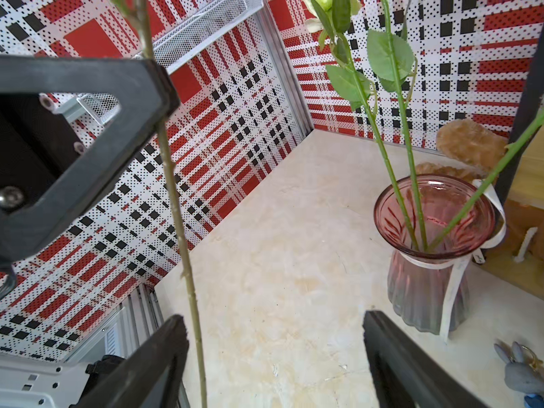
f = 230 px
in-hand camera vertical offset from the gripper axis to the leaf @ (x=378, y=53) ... 4.3 inches up
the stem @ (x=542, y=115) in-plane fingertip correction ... 7.6 inches to the right; 2.6 inches up
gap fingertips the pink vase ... 10.0 inches
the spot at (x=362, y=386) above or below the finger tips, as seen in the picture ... below
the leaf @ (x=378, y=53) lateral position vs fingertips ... 4.1 inches to the right
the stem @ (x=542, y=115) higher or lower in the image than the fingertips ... higher
